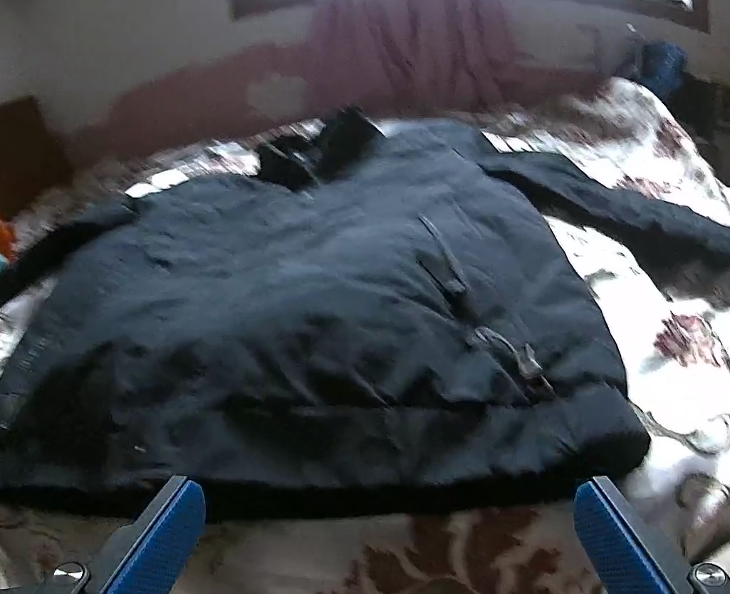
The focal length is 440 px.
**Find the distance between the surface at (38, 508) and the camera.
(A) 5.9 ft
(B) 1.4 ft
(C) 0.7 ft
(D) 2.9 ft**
(C)

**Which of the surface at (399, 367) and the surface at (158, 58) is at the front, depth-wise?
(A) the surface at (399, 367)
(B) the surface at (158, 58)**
(A)

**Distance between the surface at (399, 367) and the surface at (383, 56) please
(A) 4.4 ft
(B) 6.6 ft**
(A)

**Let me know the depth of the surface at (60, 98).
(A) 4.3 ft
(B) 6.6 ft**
(A)

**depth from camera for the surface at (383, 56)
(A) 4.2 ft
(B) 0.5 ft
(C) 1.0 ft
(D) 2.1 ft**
(A)

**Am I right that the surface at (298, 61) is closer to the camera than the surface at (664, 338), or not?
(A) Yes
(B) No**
(B)

